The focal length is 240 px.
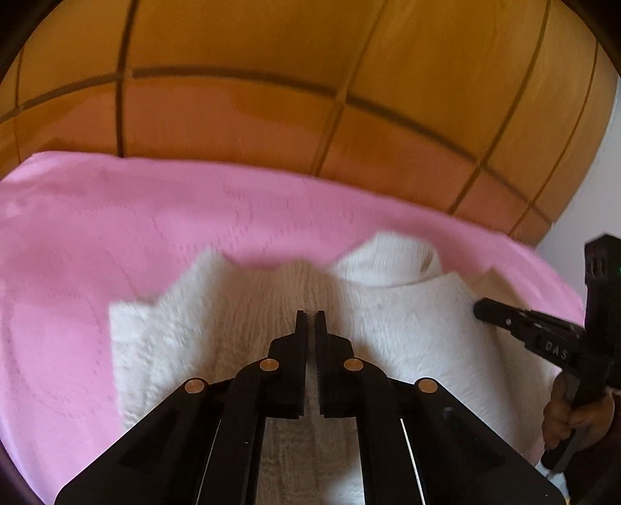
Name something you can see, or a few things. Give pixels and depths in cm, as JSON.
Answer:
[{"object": "wooden wardrobe", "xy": [272, 117], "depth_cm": 34.0}, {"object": "pink bedspread", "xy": [117, 233], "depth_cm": 18.5}]

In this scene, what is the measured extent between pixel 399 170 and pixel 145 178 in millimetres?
458

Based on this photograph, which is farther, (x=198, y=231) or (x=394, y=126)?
(x=394, y=126)

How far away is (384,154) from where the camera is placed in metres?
0.412

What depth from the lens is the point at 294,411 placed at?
67mm

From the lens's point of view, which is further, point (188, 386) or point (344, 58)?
point (344, 58)

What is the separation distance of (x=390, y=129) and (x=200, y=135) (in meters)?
0.340

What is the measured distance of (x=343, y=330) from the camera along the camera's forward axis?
161 millimetres

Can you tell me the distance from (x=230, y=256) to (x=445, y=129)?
18.46 inches

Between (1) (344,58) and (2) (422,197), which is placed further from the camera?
(2) (422,197)

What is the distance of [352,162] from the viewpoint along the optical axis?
41.8cm

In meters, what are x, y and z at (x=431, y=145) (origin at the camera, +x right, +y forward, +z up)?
(0.250, 0.405, 0.230)

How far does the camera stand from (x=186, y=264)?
192mm

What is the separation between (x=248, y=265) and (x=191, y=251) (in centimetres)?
5.7

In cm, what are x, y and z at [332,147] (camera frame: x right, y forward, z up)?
(4.0, 39.2, 19.6)

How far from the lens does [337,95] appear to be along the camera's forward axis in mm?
324

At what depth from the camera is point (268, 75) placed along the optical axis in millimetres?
287

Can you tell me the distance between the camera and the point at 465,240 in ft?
1.440
